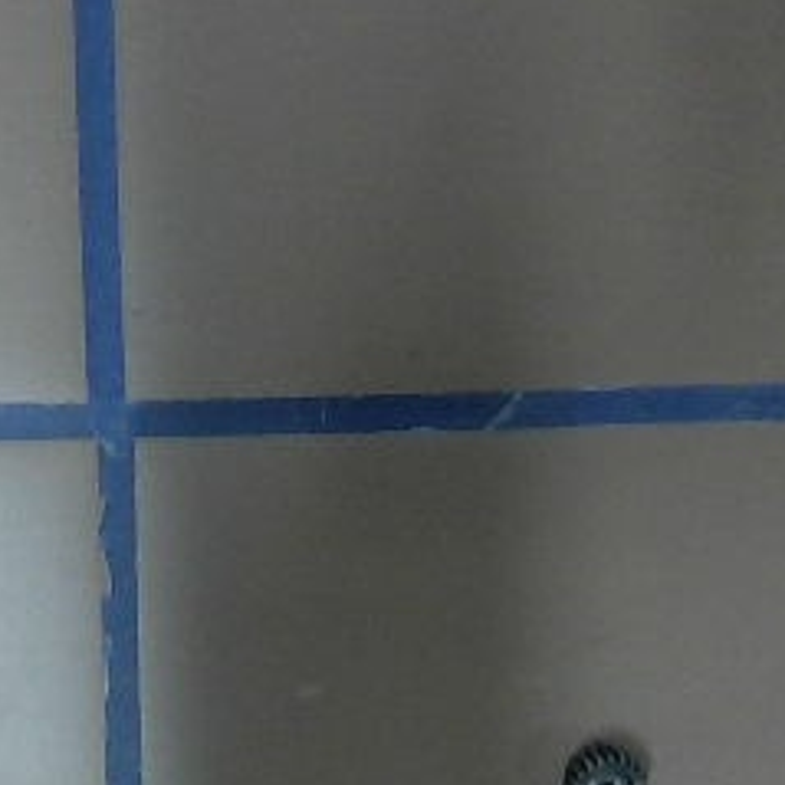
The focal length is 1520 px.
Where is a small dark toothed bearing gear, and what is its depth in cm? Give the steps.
Position in the image: (602, 776)
Endpoints: (563, 783), (645, 783)
Size in the image = 645 - 563 = 82 px
Actual size ≈ 2.3 cm
Distance = focal length · actual size / size in the image = 1520 · 2.3 / 82 = 42.6 cm
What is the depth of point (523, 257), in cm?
39.2
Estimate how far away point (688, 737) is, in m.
0.42
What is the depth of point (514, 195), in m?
0.39
